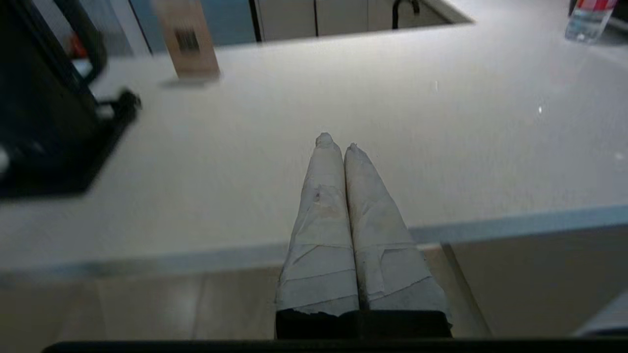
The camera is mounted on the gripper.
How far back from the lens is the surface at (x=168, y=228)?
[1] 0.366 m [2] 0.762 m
[1]
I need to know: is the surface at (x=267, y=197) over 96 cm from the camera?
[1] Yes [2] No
[2]
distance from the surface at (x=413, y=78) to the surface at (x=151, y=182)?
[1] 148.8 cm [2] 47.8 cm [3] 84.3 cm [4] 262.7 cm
[2]
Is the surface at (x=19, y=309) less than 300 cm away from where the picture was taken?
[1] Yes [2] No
[1]
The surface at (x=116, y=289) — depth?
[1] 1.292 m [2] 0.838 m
[1]
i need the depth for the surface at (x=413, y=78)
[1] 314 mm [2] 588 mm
[2]
